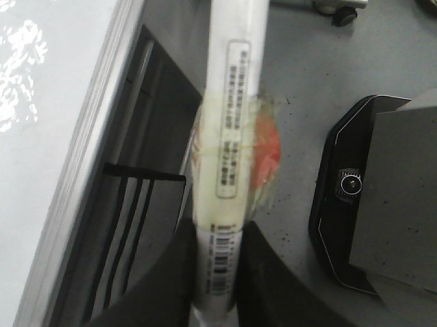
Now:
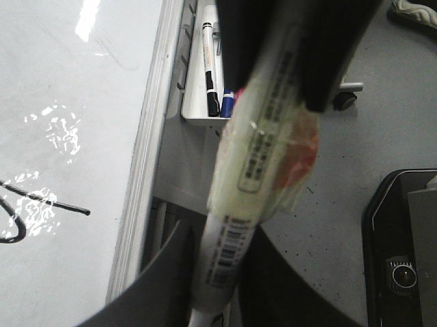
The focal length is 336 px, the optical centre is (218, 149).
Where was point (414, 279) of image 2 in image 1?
[359, 188]
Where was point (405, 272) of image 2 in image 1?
[353, 181]
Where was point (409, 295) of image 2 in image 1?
[351, 201]
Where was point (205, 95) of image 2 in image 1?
out of view
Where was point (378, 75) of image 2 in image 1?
out of view
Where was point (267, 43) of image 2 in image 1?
moved
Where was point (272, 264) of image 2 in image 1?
on the gripper
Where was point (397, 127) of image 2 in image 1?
[386, 54]
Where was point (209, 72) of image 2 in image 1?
out of view
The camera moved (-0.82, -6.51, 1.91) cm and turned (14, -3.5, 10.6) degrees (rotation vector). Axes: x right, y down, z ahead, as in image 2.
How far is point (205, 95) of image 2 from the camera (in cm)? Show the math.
Match in image 1: out of view, so can't triangulate
Depth by eye ≈ 45.2 cm
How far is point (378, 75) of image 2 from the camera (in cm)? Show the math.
Match in image 1: out of view, so can't triangulate
Depth by eye ≈ 111.1 cm
